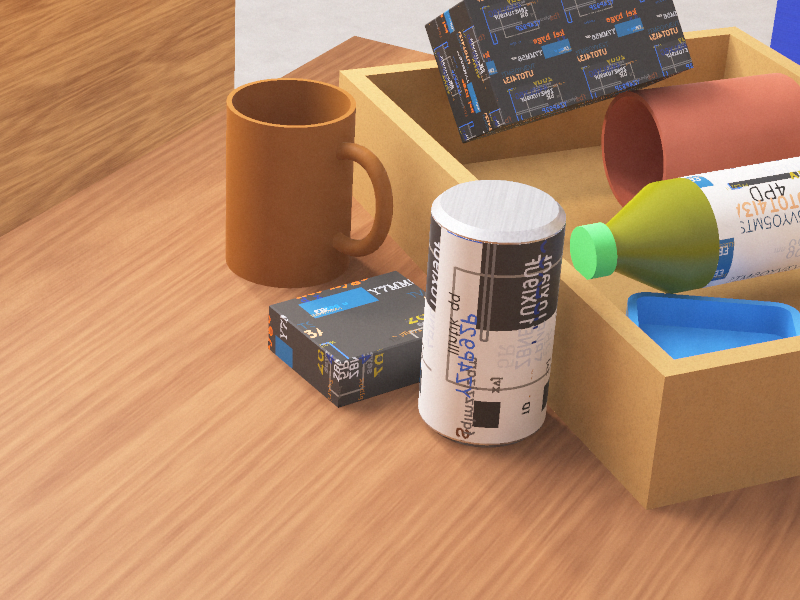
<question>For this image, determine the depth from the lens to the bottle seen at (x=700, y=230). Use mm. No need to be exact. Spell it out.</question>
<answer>nine hundred eighty-five millimetres</answer>
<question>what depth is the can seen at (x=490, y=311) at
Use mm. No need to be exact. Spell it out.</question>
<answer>eight hundred sixty-seven millimetres</answer>
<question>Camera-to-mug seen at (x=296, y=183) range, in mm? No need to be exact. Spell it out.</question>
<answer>one thousand sixteen millimetres</answer>
